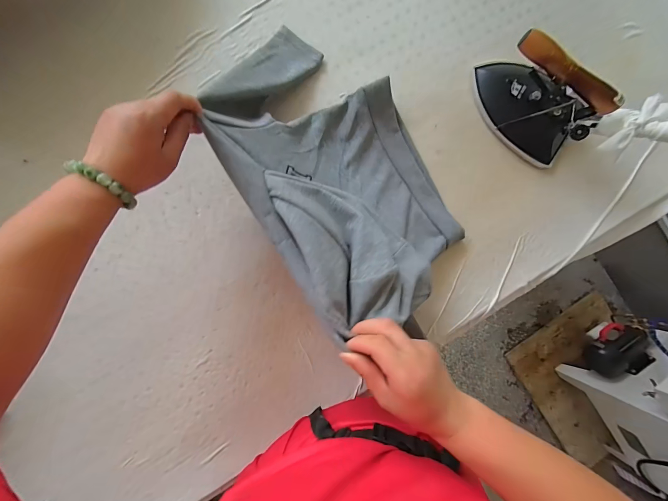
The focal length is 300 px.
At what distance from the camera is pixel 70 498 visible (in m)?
0.46

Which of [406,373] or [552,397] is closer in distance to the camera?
[406,373]

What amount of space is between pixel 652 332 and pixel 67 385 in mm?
1755

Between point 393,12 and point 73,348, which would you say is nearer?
point 73,348

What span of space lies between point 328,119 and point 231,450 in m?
0.55

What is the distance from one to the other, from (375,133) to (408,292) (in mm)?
270

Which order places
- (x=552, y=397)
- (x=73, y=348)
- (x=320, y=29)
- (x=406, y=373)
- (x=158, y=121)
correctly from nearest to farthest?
(x=406, y=373)
(x=158, y=121)
(x=73, y=348)
(x=320, y=29)
(x=552, y=397)

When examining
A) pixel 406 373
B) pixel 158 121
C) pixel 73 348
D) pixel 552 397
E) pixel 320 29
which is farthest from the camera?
pixel 552 397

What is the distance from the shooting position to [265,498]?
0.24m

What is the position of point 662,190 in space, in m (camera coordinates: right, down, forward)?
(0.601, -0.110, 0.550)

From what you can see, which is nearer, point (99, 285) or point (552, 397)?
point (99, 285)

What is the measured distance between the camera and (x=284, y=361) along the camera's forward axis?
491mm

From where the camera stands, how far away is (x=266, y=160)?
0.42 m

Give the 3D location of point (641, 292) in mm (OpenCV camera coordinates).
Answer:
(1387, 188, 1358)

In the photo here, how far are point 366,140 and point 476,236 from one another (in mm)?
253

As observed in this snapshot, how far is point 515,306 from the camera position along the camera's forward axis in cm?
146.1

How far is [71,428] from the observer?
473 millimetres

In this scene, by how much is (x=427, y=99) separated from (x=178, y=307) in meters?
0.55

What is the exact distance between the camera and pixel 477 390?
4.654 feet

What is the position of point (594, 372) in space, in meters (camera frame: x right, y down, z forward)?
(1.082, 0.506, 1.250)

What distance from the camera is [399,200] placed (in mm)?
487

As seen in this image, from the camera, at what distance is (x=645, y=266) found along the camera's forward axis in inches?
50.66

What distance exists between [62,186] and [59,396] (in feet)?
1.26
